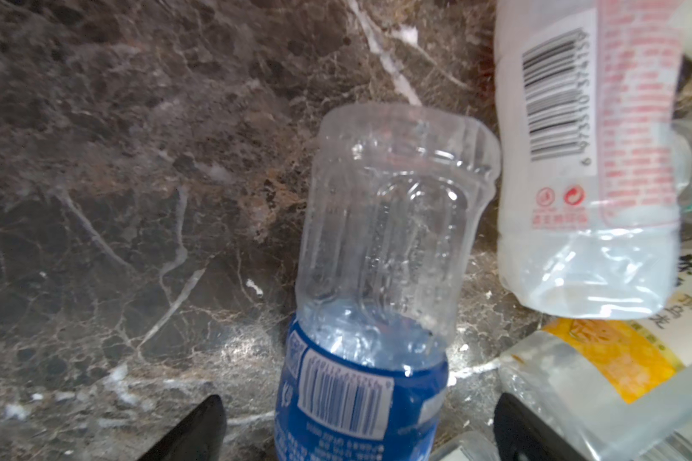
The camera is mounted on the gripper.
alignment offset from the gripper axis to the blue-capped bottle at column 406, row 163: right by 0.5 inches, up by 2.8 inches
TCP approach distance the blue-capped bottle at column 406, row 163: 0.6 inches
